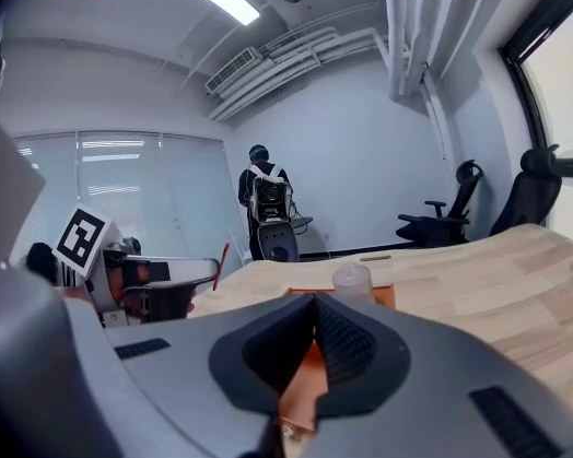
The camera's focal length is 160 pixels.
Q1. From the camera's point of view, is the container @ (352, 280) more than 0.2m away?
A1. Yes.

Q2. Measure the container @ (352, 280) to the point at (171, 129), straight line. (in m)
A2. 2.87m.

Q3. Which has the larger depth value, the point at (419, 153) or the point at (218, 221)?
A3. The point at (218, 221).

